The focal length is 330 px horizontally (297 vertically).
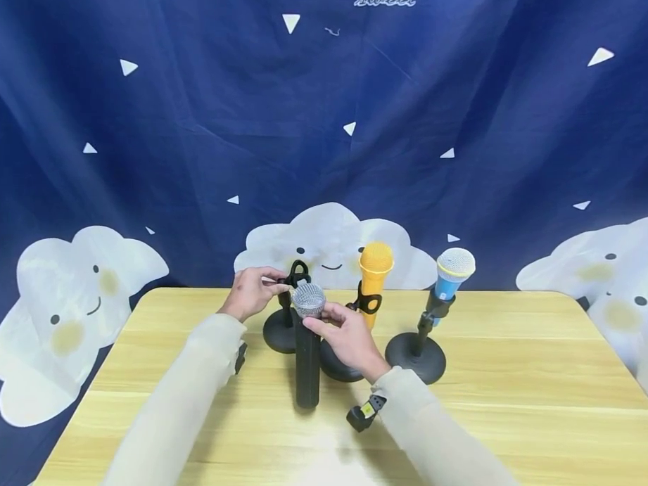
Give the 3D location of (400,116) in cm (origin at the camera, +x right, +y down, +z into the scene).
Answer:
(11.2, -20.8, 49.2)

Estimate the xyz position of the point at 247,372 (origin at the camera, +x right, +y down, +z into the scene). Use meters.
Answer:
(-0.146, 0.275, 0.628)

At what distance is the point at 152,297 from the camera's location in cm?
76.4

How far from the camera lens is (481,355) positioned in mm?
647

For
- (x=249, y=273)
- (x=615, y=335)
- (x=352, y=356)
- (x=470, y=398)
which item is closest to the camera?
(x=352, y=356)

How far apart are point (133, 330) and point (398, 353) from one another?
0.557 meters

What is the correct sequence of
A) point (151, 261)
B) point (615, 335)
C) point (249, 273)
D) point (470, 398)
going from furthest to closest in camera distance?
point (151, 261), point (615, 335), point (470, 398), point (249, 273)

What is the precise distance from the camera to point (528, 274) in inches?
29.34

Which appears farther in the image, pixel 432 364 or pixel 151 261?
pixel 151 261

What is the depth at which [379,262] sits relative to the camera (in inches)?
18.33

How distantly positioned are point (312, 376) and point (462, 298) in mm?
426

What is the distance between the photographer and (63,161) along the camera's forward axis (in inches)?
21.81

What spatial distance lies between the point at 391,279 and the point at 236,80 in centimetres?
55.3

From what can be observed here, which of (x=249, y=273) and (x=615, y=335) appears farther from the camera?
(x=615, y=335)

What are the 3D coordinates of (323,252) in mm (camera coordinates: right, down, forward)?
(-3, 24, 715)

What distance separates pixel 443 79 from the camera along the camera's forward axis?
44.8 centimetres

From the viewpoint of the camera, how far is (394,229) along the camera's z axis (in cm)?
67.0

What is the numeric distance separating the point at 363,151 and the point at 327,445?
0.529m

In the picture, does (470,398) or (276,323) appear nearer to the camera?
(470,398)

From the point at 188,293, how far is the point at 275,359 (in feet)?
0.986

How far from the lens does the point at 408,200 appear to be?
0.620m

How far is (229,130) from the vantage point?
0.524 m

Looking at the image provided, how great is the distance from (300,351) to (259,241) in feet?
0.937
